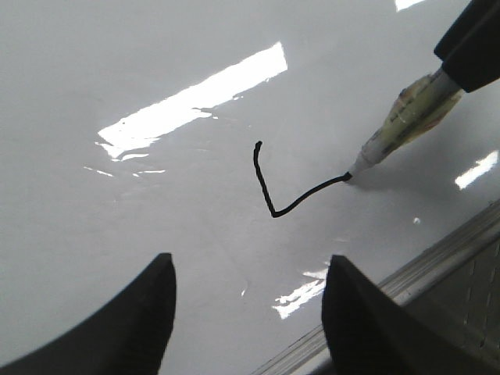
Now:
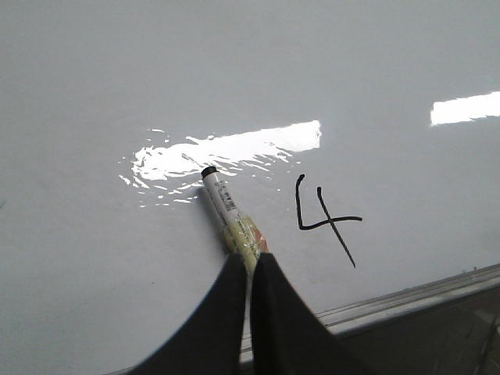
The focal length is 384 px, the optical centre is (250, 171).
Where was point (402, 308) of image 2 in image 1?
[427, 279]
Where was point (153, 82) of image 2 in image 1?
[10, 73]
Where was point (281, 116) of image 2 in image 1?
[209, 68]
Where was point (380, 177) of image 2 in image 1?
[360, 114]
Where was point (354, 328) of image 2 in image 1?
hidden
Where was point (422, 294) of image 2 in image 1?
[446, 251]
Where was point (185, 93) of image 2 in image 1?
[62, 75]
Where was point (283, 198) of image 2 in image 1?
[242, 182]
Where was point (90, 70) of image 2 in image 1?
out of view
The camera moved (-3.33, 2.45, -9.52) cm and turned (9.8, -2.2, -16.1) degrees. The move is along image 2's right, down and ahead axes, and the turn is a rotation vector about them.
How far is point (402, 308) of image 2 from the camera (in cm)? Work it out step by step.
In image 1: (427, 279)
Lens distortion: small
With the camera's turn undone = (427, 279) rotated by (-9.8, 2.2, 16.1) degrees = (409, 409)
Shift in y = 409 - 308 = 101 px
Pixels from centre = 409 - 171 = 238 px
Depth = (focal length * move down - pixels from centre * move ahead) / shift = (384 * 2.45 - 238 * (-9.52)) / 101 = (940.8 - (-2265.76)) / 101 = 3206.56 / 101 = 31.7 cm
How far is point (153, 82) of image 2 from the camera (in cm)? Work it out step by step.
In image 1: (10, 73)
Lens distortion: small
With the camera's turn undone = (10, 73) rotated by (-9.8, 2.2, 16.1) degrees = (64, 85)
Shift in x = 64 - 153 = -89 px
Pixels from centre = 64 - 250 = -186 px
Depth = (focal length * move right - pixels from centre * move ahead) / shift = (384 * (-3.33) - (-186) * (-9.52)) / (-89) = (-1278.72 - 1770.72) / (-89) = -3049.44 / (-89) = 34.3 cm
